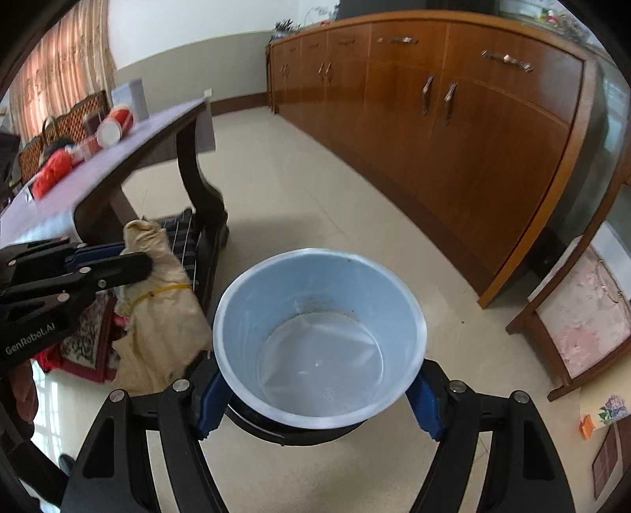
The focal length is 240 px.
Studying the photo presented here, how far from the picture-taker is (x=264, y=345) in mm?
119

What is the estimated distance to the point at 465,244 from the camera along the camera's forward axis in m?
0.608

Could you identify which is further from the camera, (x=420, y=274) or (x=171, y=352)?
(x=420, y=274)

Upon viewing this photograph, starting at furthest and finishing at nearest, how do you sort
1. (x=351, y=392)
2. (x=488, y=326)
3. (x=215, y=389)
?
(x=488, y=326) → (x=351, y=392) → (x=215, y=389)

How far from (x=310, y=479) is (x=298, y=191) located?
0.952m

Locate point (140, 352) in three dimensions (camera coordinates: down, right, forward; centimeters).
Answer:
(4.5, -10.0, 10.4)

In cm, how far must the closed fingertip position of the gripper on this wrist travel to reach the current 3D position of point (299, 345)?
1.5

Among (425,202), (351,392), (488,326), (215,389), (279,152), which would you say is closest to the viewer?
(215,389)

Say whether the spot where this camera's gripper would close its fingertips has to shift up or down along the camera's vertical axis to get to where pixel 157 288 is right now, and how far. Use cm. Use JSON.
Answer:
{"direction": "up", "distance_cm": 2.6}

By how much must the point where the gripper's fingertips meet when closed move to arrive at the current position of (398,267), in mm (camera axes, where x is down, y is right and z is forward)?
(-50, 234, 557)

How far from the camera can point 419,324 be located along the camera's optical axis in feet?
0.291

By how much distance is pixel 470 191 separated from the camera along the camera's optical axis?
1.726 ft

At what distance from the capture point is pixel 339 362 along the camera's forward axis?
11.4 centimetres

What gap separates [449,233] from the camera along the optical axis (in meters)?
0.660

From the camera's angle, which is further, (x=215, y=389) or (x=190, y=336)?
(x=190, y=336)

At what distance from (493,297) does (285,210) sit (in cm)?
74.6

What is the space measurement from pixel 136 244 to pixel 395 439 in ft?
1.702

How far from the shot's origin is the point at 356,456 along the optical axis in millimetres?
366

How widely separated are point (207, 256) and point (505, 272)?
2.533 feet

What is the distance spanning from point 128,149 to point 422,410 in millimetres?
379

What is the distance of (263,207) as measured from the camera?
870 millimetres

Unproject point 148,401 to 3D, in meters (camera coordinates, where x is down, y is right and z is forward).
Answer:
(0.047, -0.062, 0.063)

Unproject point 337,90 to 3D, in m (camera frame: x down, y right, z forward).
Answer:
(-0.858, 0.093, 0.912)

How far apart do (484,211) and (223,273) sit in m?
0.738

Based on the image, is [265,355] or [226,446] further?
[226,446]

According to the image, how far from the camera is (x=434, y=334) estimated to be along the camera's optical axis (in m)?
0.545

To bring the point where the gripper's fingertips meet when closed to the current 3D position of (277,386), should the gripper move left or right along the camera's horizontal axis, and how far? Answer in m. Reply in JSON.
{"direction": "left", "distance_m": 0.020}
